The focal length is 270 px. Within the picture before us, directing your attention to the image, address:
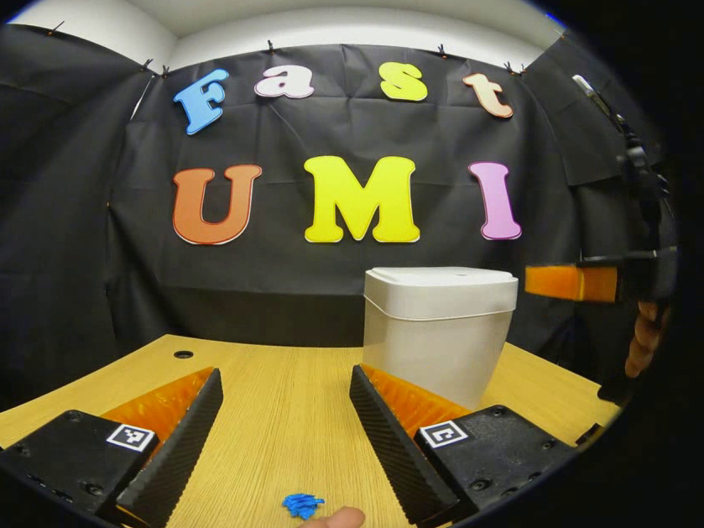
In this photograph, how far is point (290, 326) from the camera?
70.4cm

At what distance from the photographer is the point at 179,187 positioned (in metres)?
0.653

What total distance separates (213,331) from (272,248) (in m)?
0.326

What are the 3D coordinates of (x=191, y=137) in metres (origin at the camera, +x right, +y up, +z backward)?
(-0.488, 0.473, -0.659)

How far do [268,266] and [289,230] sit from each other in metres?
0.128

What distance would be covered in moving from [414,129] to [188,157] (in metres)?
0.736

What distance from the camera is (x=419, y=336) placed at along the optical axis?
0.269m

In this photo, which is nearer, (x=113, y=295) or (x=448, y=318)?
(x=448, y=318)

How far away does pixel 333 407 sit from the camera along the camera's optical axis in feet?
1.294

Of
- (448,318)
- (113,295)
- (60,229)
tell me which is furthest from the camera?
(113,295)

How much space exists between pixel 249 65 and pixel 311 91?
300mm

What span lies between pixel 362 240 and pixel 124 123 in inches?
36.87

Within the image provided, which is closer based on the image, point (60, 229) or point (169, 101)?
point (60, 229)

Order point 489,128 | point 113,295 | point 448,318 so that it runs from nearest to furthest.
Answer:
1. point 448,318
2. point 113,295
3. point 489,128

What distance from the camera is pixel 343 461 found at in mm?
250

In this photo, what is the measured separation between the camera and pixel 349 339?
2.374 ft

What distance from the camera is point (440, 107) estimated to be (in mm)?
794

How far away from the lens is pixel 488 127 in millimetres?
744

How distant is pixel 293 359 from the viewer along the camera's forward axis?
2.005 feet

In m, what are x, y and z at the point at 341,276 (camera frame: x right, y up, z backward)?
(-0.028, -0.038, -0.712)

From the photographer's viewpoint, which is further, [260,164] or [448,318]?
[260,164]

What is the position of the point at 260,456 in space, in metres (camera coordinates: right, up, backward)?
(-0.094, -0.274, -0.239)

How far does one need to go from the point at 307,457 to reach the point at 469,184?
854mm
